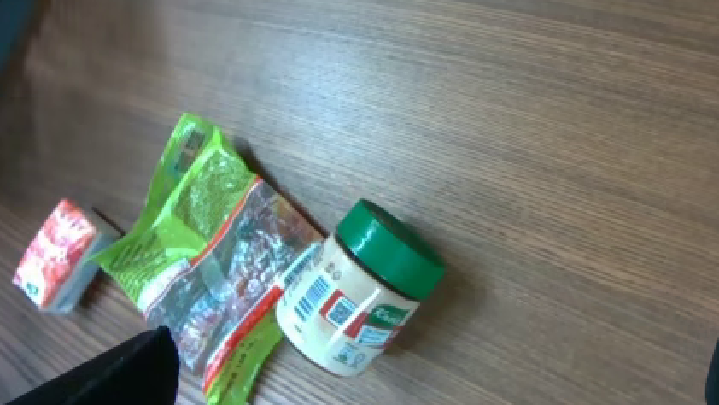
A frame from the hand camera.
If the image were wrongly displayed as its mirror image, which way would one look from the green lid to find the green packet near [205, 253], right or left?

right

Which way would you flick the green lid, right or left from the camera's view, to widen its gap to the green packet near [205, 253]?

right

